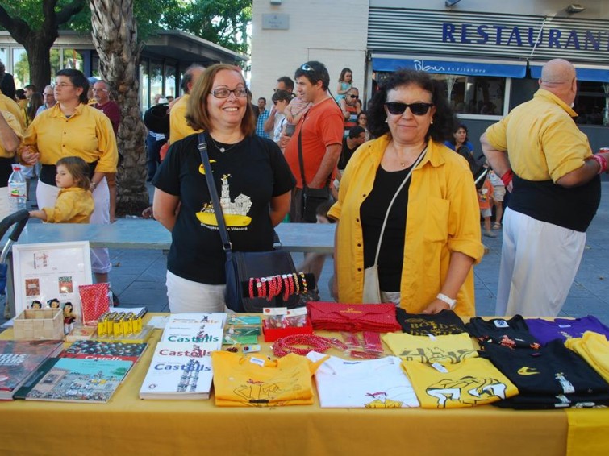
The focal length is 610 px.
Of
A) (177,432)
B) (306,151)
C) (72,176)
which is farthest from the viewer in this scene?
(306,151)

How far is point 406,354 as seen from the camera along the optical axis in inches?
87.5

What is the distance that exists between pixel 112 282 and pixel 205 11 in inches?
1113

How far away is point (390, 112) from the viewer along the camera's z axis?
290 cm

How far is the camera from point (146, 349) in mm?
2311

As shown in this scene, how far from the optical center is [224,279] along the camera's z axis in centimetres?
301

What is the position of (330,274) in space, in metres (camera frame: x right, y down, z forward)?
(0.29, 0.52, 6.90)

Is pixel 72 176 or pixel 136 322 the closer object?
pixel 136 322

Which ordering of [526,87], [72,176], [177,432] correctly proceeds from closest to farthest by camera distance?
1. [177,432]
2. [72,176]
3. [526,87]

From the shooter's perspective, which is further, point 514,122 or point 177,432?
point 514,122

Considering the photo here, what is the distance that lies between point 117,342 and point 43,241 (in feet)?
6.80

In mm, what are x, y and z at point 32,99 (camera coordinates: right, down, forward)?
(-5357, -2535, 12091)

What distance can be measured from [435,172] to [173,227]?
133cm

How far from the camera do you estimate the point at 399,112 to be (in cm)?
286

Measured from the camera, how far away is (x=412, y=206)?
2853 mm

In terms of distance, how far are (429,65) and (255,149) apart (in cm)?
1323

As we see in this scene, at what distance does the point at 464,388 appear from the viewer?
77.7 inches

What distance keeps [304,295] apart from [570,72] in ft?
7.31

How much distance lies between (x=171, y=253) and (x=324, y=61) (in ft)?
41.4

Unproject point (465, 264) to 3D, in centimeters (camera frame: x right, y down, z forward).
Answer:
(76, 17, 290)

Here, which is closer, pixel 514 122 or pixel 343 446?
pixel 343 446

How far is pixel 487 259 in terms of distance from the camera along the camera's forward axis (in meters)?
8.01

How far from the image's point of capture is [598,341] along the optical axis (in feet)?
7.24
